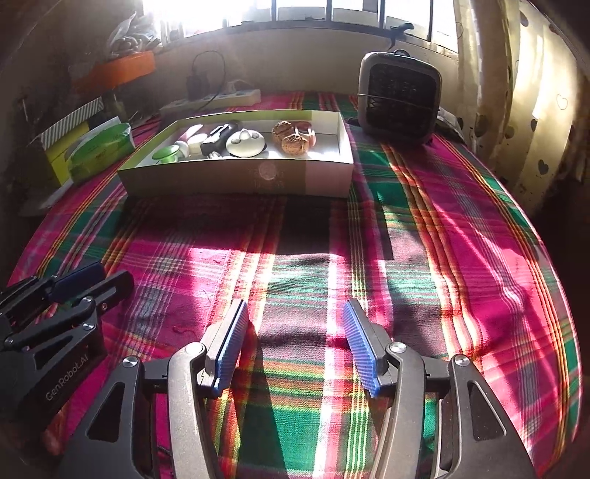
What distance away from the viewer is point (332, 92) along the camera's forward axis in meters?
0.498

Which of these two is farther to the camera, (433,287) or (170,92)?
(170,92)

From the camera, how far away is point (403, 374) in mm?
61

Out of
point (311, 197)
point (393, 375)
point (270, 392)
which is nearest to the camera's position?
point (393, 375)

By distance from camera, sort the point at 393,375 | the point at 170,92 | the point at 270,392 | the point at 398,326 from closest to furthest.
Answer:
the point at 393,375
the point at 270,392
the point at 398,326
the point at 170,92

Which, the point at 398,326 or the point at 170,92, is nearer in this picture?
the point at 398,326

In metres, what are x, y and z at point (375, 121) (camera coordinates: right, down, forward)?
(0.116, -0.176, 0.268)

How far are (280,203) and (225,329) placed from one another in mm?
122

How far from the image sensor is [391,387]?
0.061 metres

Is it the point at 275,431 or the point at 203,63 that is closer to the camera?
the point at 275,431

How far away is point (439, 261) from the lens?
0.146 meters

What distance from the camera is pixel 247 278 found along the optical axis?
5.54 inches

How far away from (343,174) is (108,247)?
220mm

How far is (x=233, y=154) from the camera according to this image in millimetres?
238

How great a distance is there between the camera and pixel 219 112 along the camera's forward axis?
0.386 meters

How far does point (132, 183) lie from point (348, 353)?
0.252 meters

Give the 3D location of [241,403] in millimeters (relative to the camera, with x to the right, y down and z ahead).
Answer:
(-26, 78, 92)

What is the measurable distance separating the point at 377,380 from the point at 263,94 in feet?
2.010

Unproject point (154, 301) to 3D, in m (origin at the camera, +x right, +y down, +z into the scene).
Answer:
(-0.093, 0.036, 0.128)

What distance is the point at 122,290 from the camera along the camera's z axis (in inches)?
4.77

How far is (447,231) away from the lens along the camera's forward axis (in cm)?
16.5

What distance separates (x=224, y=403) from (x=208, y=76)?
711 millimetres
